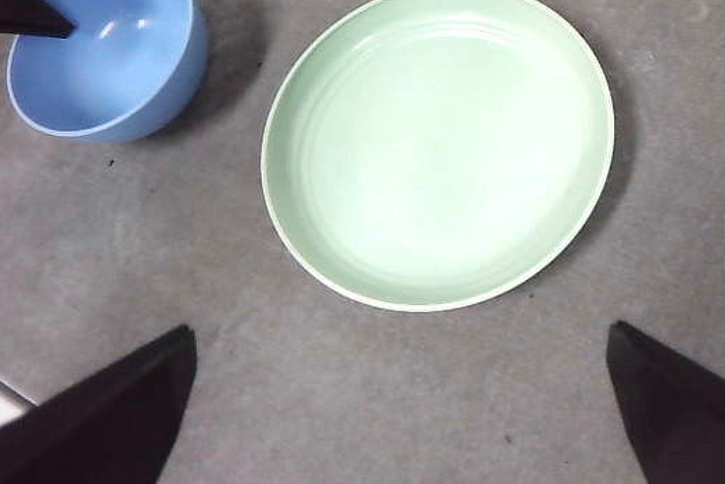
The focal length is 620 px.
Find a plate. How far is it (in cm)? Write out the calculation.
Position in the image: (441, 140)
Opposite edges: (261, 176), (614, 117)
Size in the image = √((614 - 261)² + (176 - 117)²) = 358 px
Real size ≈ 20.1 cm
Depth = focal length · real size / size in the image = 620 · 20.1 / 358 = 34.8 cm
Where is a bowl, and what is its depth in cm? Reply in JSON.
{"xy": [108, 43], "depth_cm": 45.2}
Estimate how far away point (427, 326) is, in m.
0.338
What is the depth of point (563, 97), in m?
0.353
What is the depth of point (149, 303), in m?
0.386
